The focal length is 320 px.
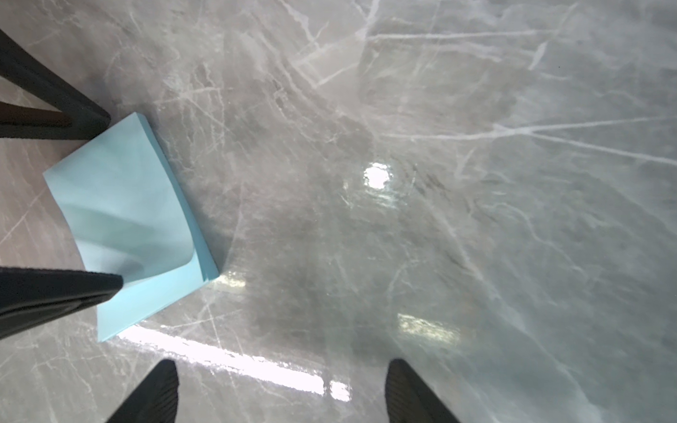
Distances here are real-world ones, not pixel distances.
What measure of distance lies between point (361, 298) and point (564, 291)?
0.077m

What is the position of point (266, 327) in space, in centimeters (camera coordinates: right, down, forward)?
(-3.2, 4.7, 14.0)

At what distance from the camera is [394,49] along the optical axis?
13.8 cm

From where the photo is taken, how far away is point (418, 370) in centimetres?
14.3

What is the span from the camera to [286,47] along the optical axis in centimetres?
13.5

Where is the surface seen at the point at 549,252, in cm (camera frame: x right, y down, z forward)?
(8.0, 1.4, 14.3)

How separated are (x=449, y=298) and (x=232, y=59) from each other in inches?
5.18

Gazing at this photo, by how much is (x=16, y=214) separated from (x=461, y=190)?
0.205 meters

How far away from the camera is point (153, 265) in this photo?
128mm

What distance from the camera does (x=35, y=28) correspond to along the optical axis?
0.129 m

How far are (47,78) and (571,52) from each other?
201mm

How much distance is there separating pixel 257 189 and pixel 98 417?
126 millimetres

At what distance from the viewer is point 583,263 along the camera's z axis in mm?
144

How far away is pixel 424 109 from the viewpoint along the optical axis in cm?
13.9

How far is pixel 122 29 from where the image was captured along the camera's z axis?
0.132 m

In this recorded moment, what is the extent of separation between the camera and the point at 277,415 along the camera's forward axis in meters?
0.142

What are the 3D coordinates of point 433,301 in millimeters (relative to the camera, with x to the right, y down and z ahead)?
(37, 34, 142)

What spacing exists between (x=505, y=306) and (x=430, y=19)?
0.368 feet
